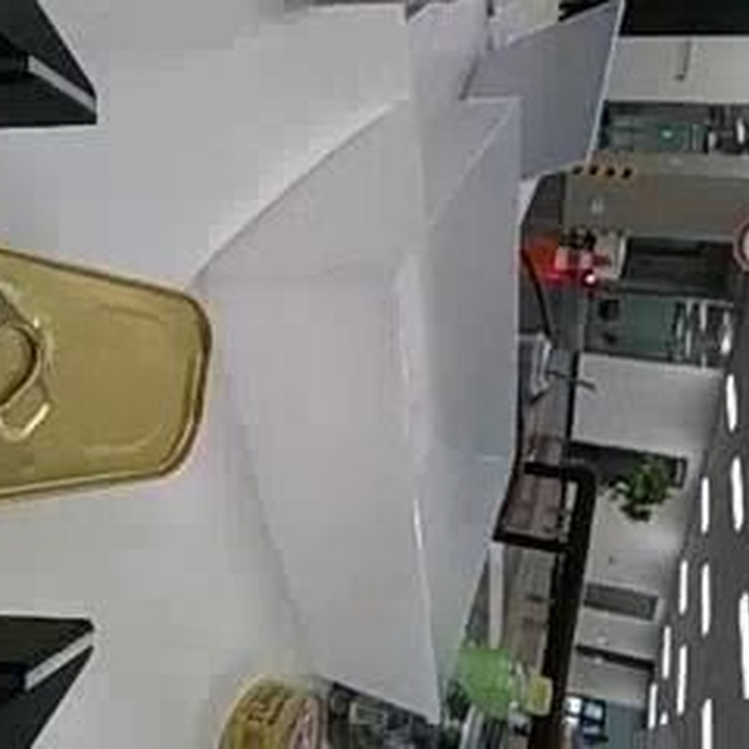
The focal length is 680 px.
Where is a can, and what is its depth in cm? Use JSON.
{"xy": [48, 379], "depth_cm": 15.8}
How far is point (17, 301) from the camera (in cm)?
14.7
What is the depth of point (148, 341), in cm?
18.9
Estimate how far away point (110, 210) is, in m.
0.23
